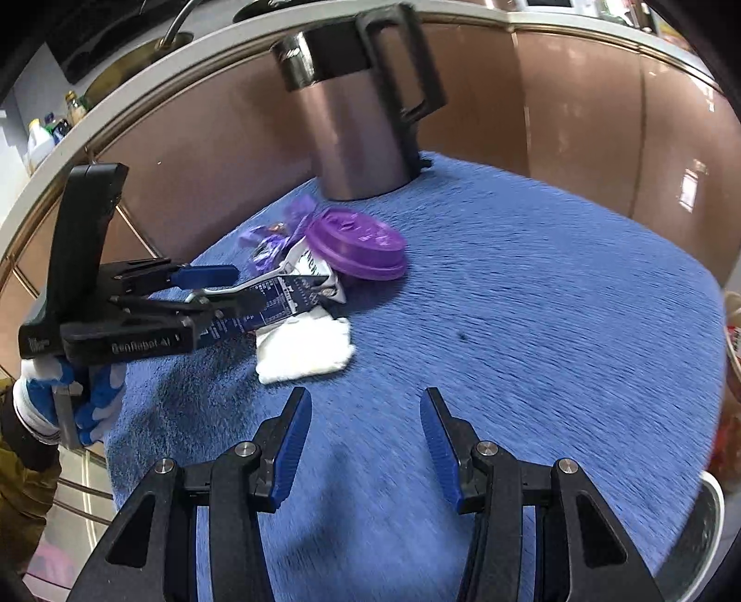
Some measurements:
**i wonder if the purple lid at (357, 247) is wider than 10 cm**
Nope

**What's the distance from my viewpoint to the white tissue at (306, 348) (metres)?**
About 0.189 m.

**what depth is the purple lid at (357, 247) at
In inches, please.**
Close to 7.7 in.

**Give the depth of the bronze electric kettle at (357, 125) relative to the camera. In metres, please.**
That's 0.273 m.

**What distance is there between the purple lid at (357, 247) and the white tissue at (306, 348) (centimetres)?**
I'd say 7.7 cm.

